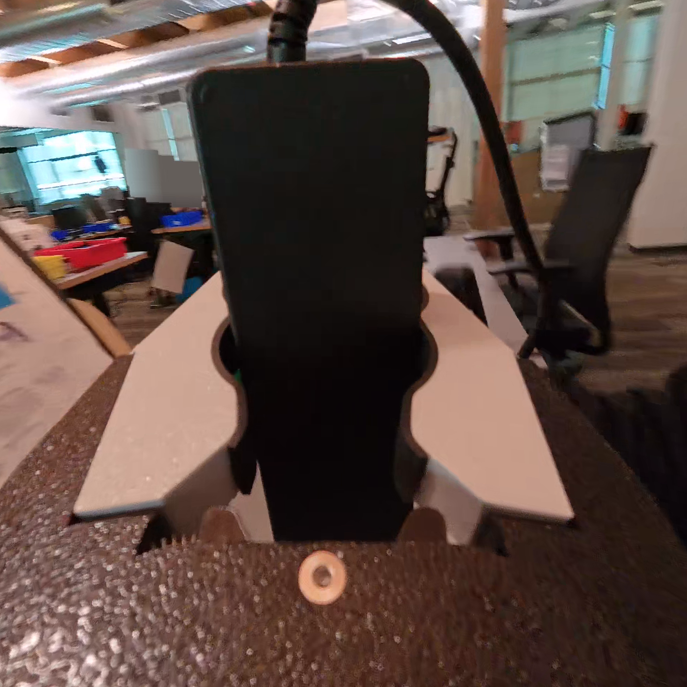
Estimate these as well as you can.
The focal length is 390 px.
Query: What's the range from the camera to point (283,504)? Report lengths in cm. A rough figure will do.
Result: 12 centimetres.
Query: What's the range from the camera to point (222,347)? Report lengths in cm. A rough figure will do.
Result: 10 centimetres.
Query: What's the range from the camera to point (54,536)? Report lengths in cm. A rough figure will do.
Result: 6 centimetres.
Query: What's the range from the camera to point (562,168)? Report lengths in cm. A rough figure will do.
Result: 172 centimetres.
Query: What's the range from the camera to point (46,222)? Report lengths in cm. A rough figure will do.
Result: 416 centimetres.
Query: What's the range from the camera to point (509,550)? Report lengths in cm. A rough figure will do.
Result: 6 centimetres.
